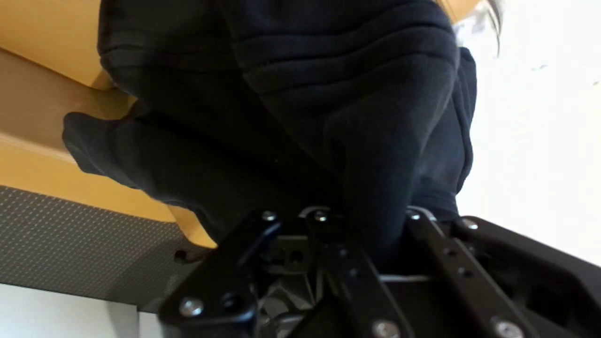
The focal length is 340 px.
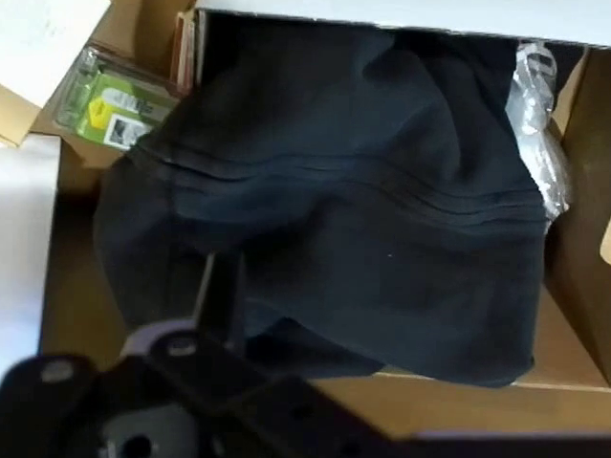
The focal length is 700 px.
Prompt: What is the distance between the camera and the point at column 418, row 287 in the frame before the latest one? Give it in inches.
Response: About 4 inches.

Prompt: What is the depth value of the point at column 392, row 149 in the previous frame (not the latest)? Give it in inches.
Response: About 5 inches.

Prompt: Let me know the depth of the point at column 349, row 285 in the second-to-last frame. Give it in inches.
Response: About 3 inches.

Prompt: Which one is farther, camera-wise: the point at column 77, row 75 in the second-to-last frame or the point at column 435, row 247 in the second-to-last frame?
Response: The point at column 77, row 75 in the second-to-last frame.

